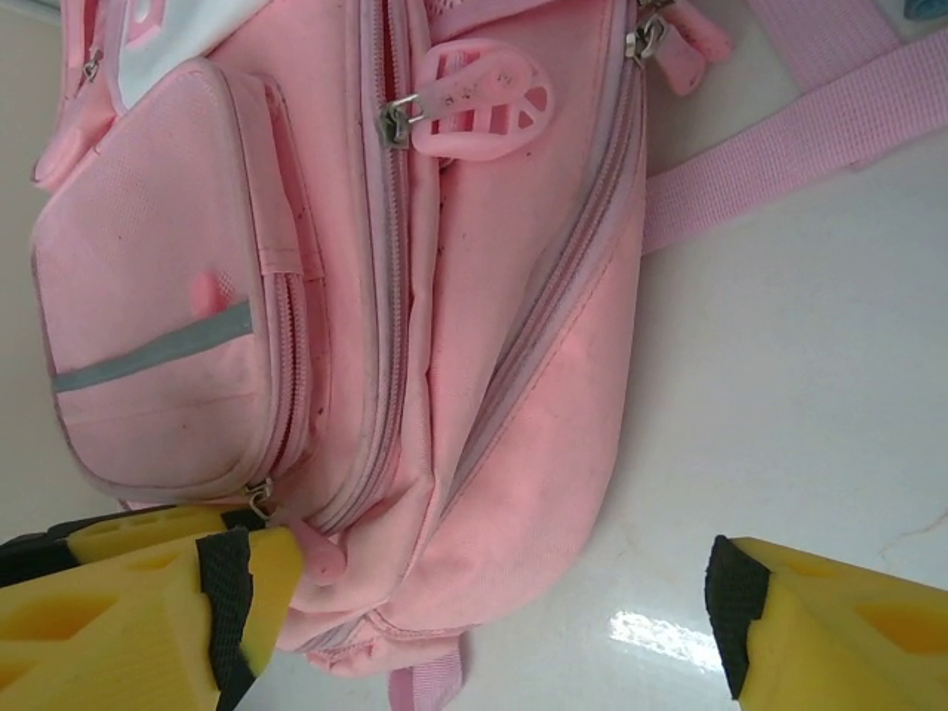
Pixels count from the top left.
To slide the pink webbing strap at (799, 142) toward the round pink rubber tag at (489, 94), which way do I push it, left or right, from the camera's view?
left

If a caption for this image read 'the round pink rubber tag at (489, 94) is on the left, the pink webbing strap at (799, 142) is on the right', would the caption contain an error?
no

